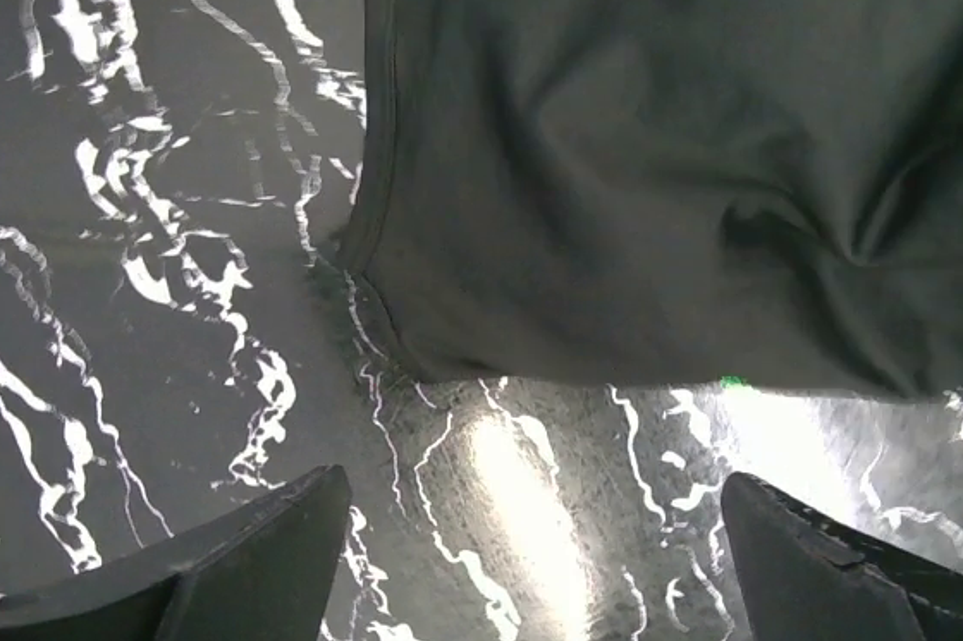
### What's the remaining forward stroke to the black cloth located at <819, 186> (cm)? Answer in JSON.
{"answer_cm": 17.3}

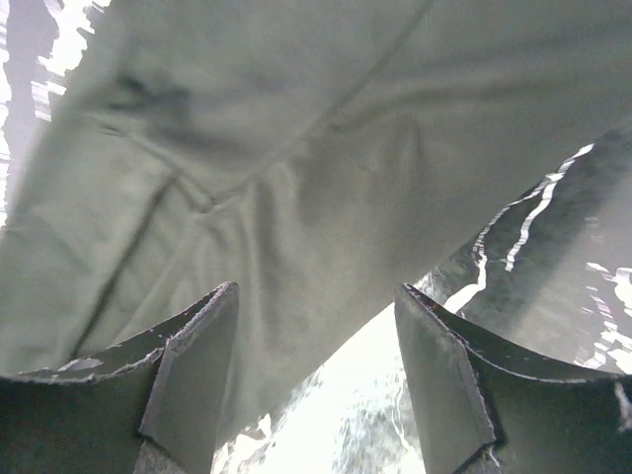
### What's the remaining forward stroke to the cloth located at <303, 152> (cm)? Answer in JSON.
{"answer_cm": 8.8}

